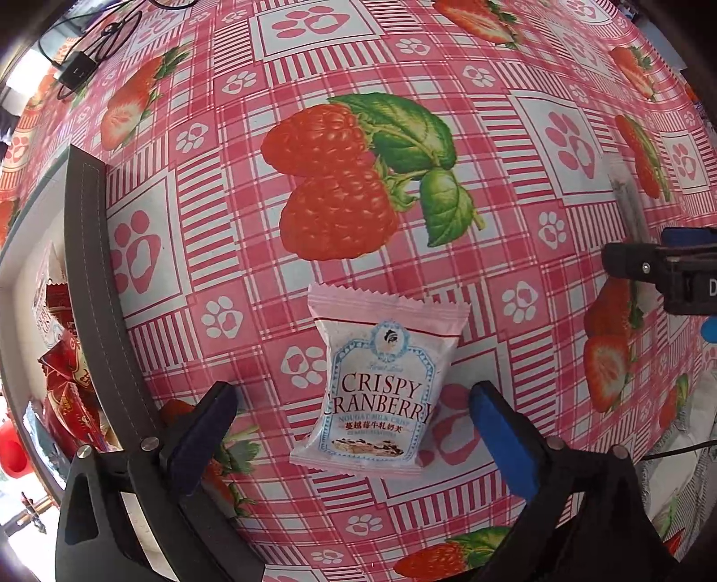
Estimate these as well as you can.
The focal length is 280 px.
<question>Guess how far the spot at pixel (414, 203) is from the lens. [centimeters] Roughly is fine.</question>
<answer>10 cm</answer>
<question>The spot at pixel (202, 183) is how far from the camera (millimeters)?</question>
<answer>103 mm</answer>
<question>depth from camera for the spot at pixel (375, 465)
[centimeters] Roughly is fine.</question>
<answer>10 cm</answer>
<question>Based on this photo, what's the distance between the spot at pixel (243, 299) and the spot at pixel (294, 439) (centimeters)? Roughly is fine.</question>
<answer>6 cm</answer>
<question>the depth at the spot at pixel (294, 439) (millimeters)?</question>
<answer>107 mm</answer>
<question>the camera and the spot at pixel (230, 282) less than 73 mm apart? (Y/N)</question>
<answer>N</answer>
